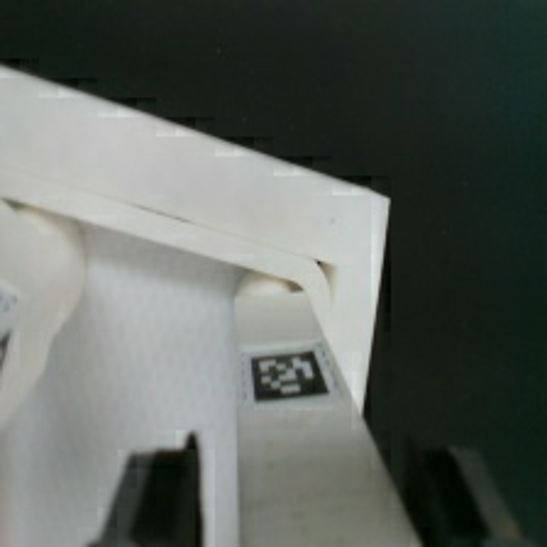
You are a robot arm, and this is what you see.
Which one is less deep in the scene, the spot at pixel (416, 431) or the spot at pixel (40, 416)? spot at pixel (40, 416)
Depth estimate for the spot at pixel (96, 167), please. (Unit: meters) Just the number. 0.156
Is distance camera to the spot at pixel (145, 94) smaller than 0.12 m? No.
quick q: the spot at pixel (150, 174) under 0.3 m from the cam? Yes.
Which is closer: the spot at pixel (514, 296), the spot at pixel (135, 264)? spot at pixel (135, 264)
